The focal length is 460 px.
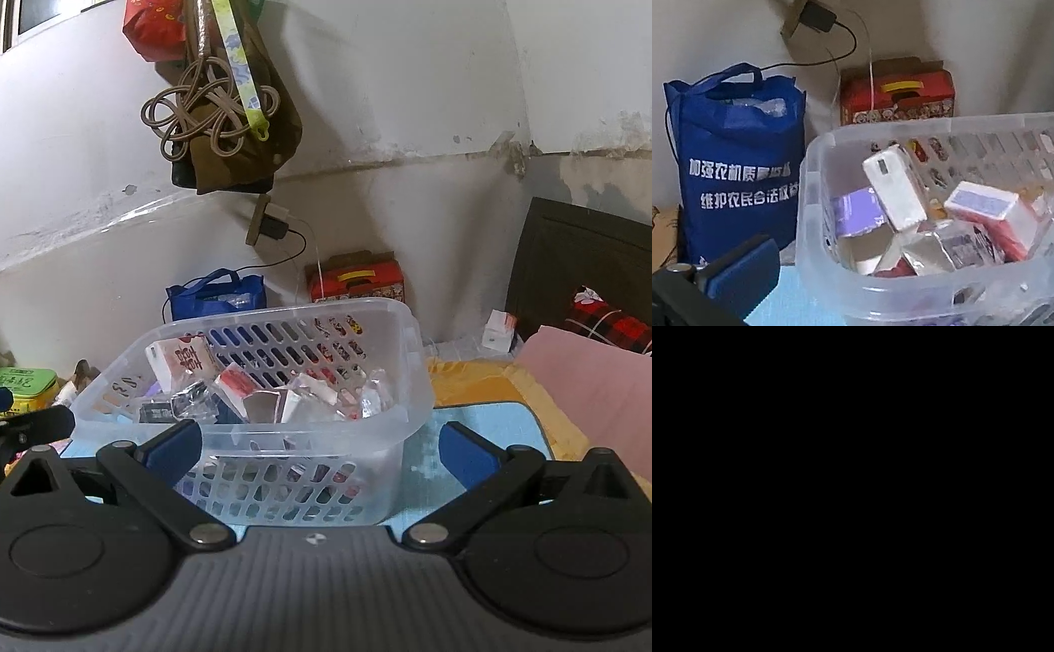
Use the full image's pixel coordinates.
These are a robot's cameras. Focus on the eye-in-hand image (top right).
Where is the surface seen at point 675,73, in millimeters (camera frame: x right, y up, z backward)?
(-353, 168, -841)

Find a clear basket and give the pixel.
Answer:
[1050,130]

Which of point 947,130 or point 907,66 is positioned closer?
point 947,130

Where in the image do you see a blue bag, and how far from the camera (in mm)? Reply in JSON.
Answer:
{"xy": [737, 154], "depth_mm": 804}

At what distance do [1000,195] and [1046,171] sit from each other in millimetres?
115

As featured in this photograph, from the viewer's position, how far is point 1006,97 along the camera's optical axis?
1181 millimetres

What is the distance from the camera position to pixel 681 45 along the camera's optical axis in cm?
82.3

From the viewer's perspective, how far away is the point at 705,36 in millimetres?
835

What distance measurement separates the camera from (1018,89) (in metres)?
1.187

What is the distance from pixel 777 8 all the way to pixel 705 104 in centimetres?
24.1

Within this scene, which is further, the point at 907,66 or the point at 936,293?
the point at 907,66

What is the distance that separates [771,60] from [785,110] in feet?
0.455

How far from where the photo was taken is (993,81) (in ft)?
3.758

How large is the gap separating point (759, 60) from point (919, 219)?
69.0cm

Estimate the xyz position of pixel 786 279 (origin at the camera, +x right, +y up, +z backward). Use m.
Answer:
(-0.060, -0.102, -0.394)

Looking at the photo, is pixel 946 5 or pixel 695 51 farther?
pixel 946 5

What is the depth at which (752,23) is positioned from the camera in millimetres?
861

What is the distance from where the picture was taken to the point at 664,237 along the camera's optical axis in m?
0.872

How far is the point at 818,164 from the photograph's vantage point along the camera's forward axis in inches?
12.41

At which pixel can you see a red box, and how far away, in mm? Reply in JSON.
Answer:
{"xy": [900, 90], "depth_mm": 1012}
